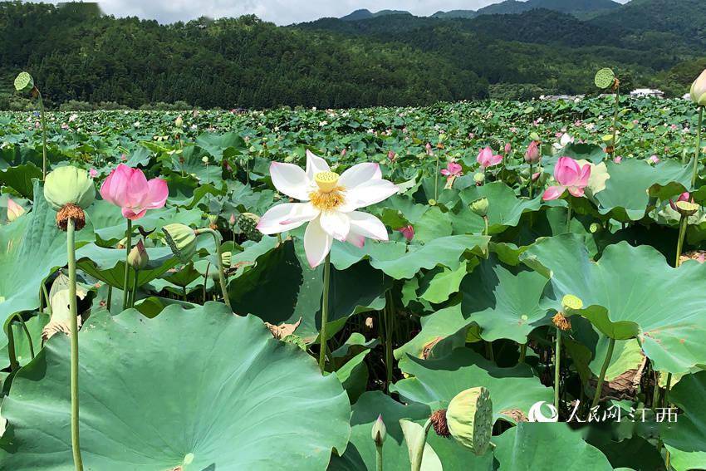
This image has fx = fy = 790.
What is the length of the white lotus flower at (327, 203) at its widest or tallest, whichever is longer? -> 0.2 meters
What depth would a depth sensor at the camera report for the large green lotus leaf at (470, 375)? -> 1.5 meters
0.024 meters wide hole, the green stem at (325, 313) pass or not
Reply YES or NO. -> YES
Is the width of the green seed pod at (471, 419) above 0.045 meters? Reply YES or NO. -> YES
